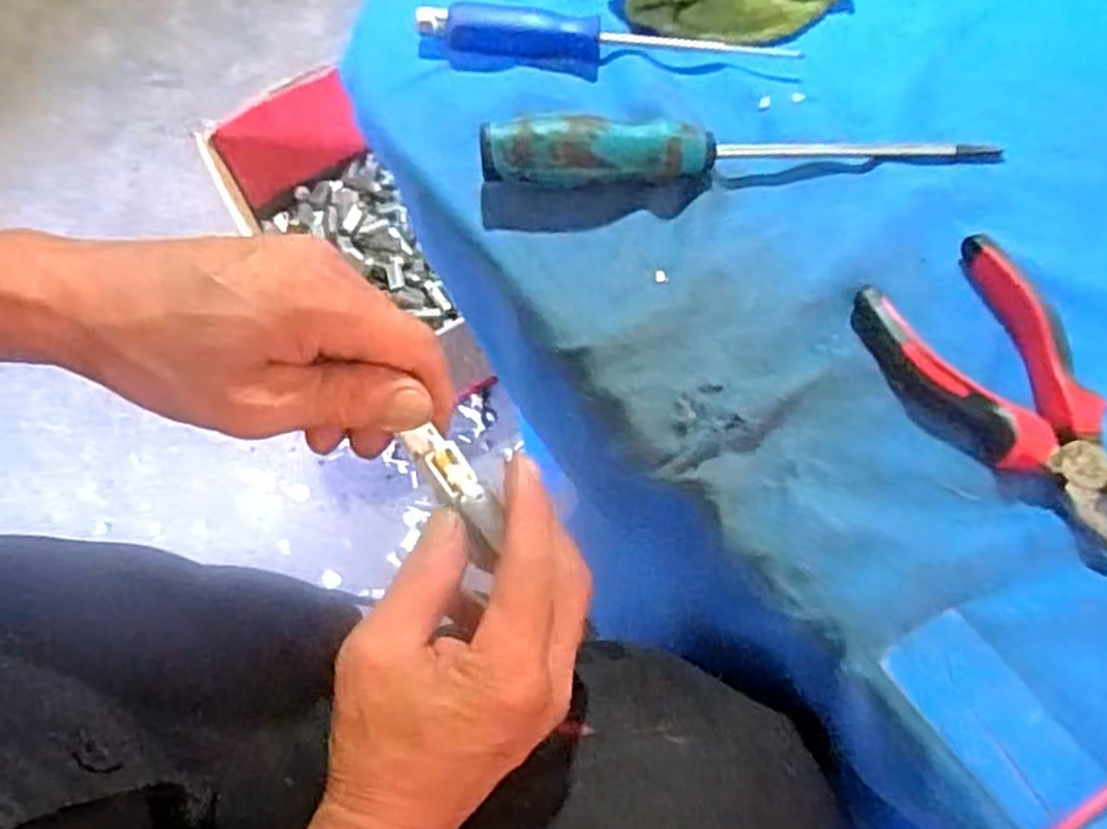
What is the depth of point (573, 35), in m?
0.41
